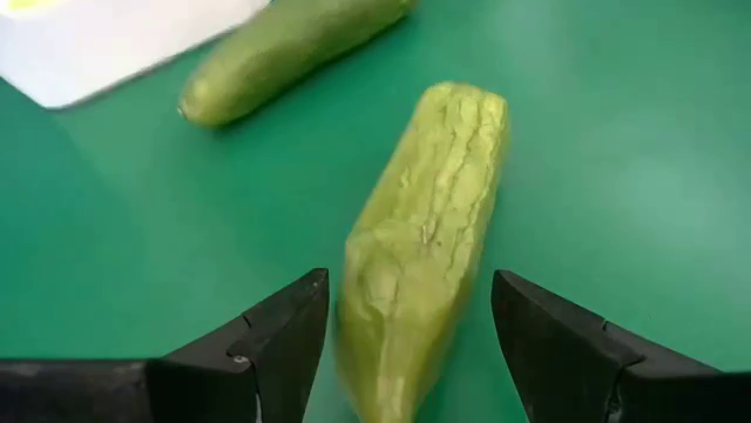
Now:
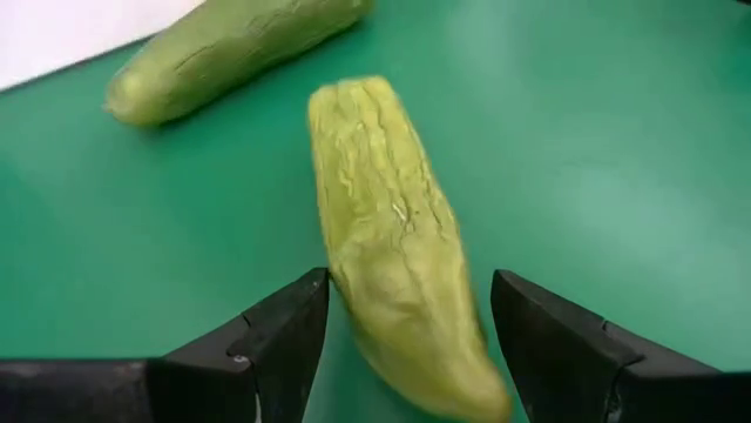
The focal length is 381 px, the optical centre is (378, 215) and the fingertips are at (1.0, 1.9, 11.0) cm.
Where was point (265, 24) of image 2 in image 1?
[320, 25]
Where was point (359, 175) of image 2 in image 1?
[418, 182]
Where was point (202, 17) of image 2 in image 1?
[265, 21]
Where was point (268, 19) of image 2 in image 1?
[322, 20]
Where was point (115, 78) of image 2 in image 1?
[188, 84]
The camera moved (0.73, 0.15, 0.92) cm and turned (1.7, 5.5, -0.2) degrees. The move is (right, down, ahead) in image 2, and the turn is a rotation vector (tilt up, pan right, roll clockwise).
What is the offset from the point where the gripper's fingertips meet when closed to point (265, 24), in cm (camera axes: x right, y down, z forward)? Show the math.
Match in image 1: (320, 25)
Lens distortion: small
Without the rotation = (320, 25) rotated by (-1.7, -5.5, 0.2) degrees = (284, 35)
Disparity in x = 284 - 265 = 19 px
Pixels from centre = 284 - 378 = -94 px
Depth = (focal length · move right - pixels from centre · move ahead) / disparity = (381 · 0.73 - (-94) · 0.92) / 19 = (278.13 - (-86.48)) / 19 = 364.61 / 19 = 19.2 cm
Right of the camera = (x - centre x) · depth / focal length = (265 - 378) · 19.2 / 381 = -5.7 cm
Down from the camera = (y - centre y) · depth / focal length = (24 - 215) · 19.2 / 381 = -9.6 cm
Offset = (right, down, depth) - fingertips = (-5.7, -9.6, 19.2) - (1.0, 1.9, 11.0) = (-6.7, -11.5, 8.2) cm
Between the fingers? no
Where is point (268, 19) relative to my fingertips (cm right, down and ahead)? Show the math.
Match in image 1: (322, 20)
Lens distortion: small
Without the rotation = (322, 20) rotated by (-1.7, -5.5, 0.2) degrees = (286, 30)
Disparity in x = 286 - 268 = 18 px
Pixels from centre = 286 - 378 = -92 px
Depth = (focal length · move right - pixels from centre · move ahead) / disparity = (381 · 0.73 - (-92) · 0.92) / 18 = (278.13 - (-84.64)) / 18 = 362.77 / 18 = 20.2 cm
Right of the camera = (x - centre x) · depth / focal length = (268 - 378) · 20.2 / 381 = -5.8 cm
Down from the camera = (y - centre y) · depth / focal length = (19 - 215) · 20.2 / 381 = -10.4 cm
Offset = (right, down, depth) - fingertips = (-5.8, -10.4, 20.2) - (1.0, 1.9, 11.0) = (-6.8, -12.3, 9.2) cm
Between the fingers? no
